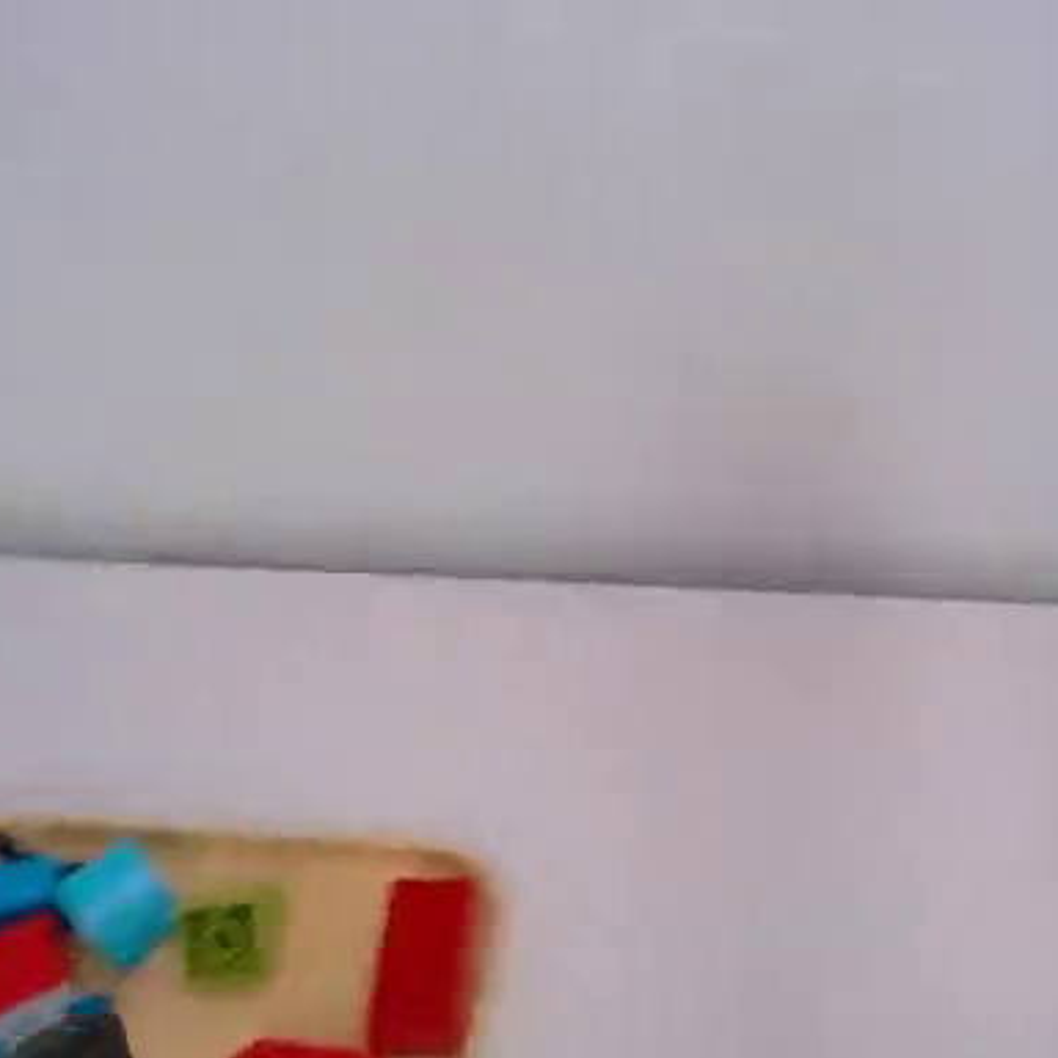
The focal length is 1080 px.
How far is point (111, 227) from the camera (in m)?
0.473
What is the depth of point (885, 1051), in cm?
40.0
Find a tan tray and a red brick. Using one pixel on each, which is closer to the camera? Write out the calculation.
Tan tray: at (274, 849), depth ≈ 45.5 cm
Red brick: at (422, 965), depth ≈ 39.8 cm
Depths: 39.8 < 45.5
Answer: red brick
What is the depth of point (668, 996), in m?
0.416
